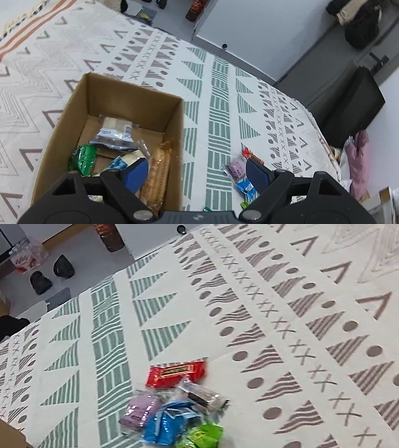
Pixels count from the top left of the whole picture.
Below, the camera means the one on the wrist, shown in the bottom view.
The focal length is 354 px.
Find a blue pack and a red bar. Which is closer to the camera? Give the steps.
Blue pack: at (166, 425), depth: about 33.2 cm
Red bar: at (175, 372), depth: about 39.2 cm
Compare the depths: 33.2 < 39.2
Closer: blue pack
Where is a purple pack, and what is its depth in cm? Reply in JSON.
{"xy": [138, 412], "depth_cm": 36.6}
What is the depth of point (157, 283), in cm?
56.8
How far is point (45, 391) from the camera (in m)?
0.507
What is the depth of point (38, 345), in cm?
60.8
